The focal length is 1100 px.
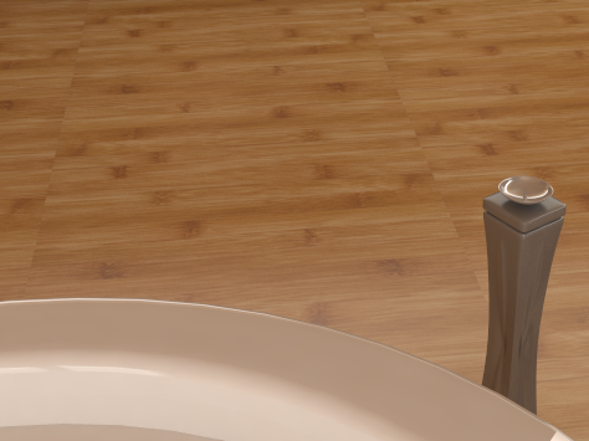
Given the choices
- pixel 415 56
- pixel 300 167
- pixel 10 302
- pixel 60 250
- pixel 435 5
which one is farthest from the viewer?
pixel 435 5

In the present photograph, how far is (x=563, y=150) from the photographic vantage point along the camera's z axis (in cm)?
249

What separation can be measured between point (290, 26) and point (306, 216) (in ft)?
3.51

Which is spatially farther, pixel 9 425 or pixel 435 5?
pixel 435 5

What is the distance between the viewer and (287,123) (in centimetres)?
264

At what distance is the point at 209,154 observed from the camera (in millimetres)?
2513

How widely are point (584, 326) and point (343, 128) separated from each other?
0.88 meters

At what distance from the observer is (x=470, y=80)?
284 cm

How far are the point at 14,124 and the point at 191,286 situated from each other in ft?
2.77

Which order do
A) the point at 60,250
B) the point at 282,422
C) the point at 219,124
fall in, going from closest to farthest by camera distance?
1. the point at 282,422
2. the point at 60,250
3. the point at 219,124

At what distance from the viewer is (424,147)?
2.52 m

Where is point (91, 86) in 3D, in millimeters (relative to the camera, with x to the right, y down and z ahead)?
(-525, -348, 2849)

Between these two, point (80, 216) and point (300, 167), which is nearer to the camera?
point (80, 216)

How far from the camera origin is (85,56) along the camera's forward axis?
3020 millimetres

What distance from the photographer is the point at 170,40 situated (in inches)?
122

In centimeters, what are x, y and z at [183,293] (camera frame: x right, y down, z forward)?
(-20, 13, 205)

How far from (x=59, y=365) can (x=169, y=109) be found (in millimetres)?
1971

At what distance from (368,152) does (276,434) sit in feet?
5.83

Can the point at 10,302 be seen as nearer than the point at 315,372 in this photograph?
No

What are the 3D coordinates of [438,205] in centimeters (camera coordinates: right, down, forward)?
(30, -3, 230)

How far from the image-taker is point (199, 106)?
274 cm

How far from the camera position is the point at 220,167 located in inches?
97.0

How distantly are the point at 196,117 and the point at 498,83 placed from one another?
2.58 ft
